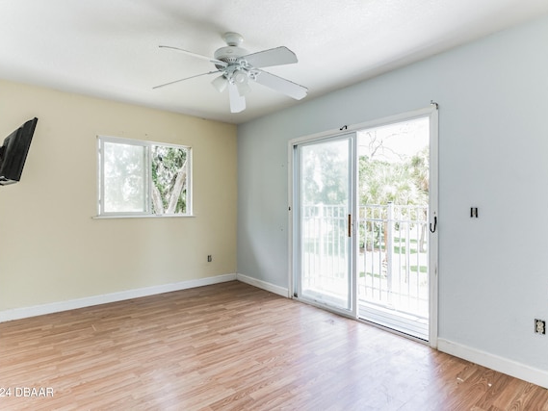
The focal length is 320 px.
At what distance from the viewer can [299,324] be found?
323 centimetres

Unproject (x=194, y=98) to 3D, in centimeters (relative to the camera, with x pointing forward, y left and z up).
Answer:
(388, 96, 130)

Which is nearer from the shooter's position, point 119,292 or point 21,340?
point 21,340

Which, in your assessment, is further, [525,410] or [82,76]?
[82,76]

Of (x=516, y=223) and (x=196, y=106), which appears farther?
(x=196, y=106)

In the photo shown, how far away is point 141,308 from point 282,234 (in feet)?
6.39

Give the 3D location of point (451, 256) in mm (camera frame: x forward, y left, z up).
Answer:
(2546, -1450, -417)

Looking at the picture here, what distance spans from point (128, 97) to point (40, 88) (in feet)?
2.81

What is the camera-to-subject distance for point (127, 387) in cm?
215

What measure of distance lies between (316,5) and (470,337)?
2.65 m

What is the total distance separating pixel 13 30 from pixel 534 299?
4127mm

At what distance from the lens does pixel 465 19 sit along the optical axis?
2111 mm

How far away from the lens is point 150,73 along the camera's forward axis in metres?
3.12

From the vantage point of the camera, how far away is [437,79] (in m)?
2.62

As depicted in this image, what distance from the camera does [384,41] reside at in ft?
7.97

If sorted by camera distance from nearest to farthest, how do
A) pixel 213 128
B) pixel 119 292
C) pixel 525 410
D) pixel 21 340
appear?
pixel 525 410 < pixel 21 340 < pixel 119 292 < pixel 213 128

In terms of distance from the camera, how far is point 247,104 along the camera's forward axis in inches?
159

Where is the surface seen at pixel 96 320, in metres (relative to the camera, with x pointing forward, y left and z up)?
(3.40, 1.86, -1.21)

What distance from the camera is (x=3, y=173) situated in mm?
2475

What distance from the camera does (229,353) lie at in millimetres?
2605

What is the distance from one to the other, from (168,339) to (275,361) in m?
1.07

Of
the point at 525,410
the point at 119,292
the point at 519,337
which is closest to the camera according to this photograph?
the point at 525,410

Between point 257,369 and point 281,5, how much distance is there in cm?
251
